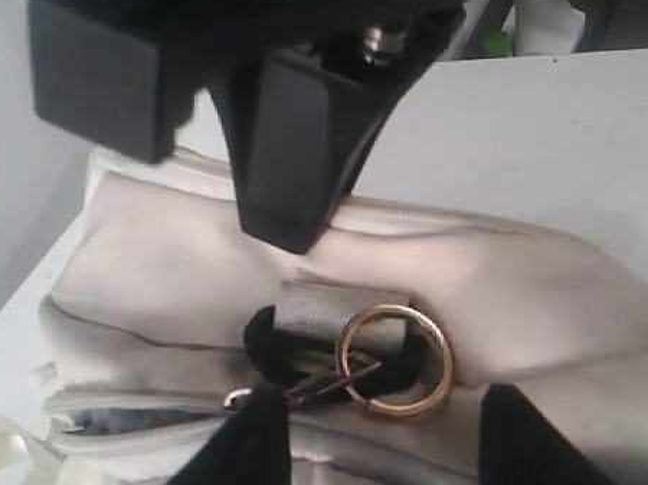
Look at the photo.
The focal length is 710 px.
The photo places the spot at pixel (604, 123) at a depth of 40.1 centimeters.
The spot at pixel (588, 127) and the spot at pixel (457, 177) are 8.0 centimeters apart.
Of the two, the spot at pixel (583, 469) and the spot at pixel (457, 177), the one nearest the camera is the spot at pixel (583, 469).
Relative to the camera, the spot at pixel (589, 65) sits at a depth of 43.7 centimeters.
The distance from the camera to the spot at pixel (2, 406) is 48.7 centimeters.
From the look of it, the spot at pixel (12, 347) is 52.9 centimeters from the camera.
